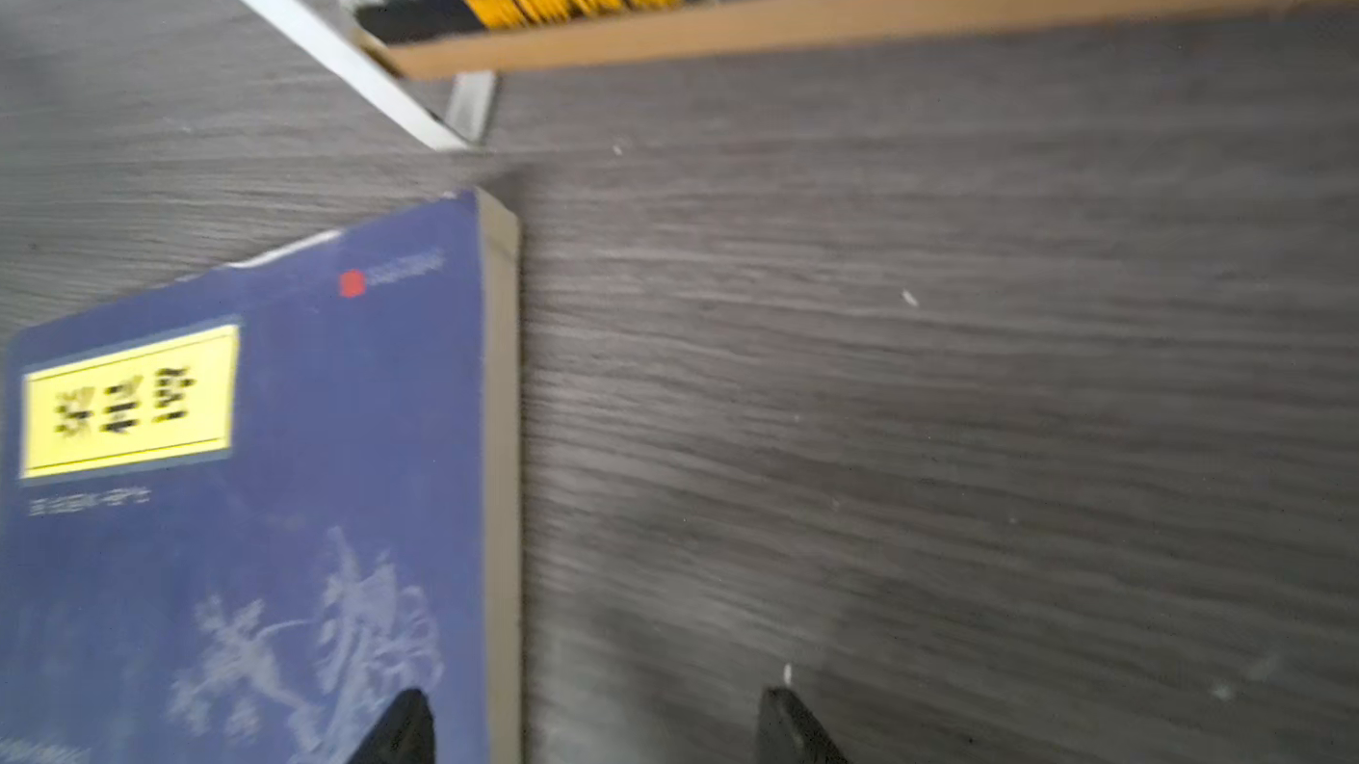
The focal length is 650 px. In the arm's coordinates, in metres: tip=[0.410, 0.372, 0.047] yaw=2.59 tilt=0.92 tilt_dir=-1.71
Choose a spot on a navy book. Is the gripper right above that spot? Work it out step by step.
Navy book: pixel (244, 567)
Going straight down, the gripper lands at: (651, 700)
Error right in the image ≈ -0.095 m
Error up in the image ≈ 0.023 m
Image right, in the arm's axes = (cos(yaw), sin(yaw)) = (cos(2.59), sin(2.59)) = (-0.852, 0.524)
Image up, in the arm's axes = (-sin(yaw), cos(yaw)) = (-0.524, -0.852)
Move = error right · image right + error up · image up = -0.095 · (-0.852, 0.524) + 0.023 · (-0.524, -0.852) = (0.069, -0.069) m
New position = tip + move = (0.410, 0.372) + (0.069, -0.069) = (0.479, 0.303) m
Distance to move = √(0.069² + (-0.069)²) = 0.098 m
Lined up (within 0.02 m)? 0.098 ≥ 0.02, so no
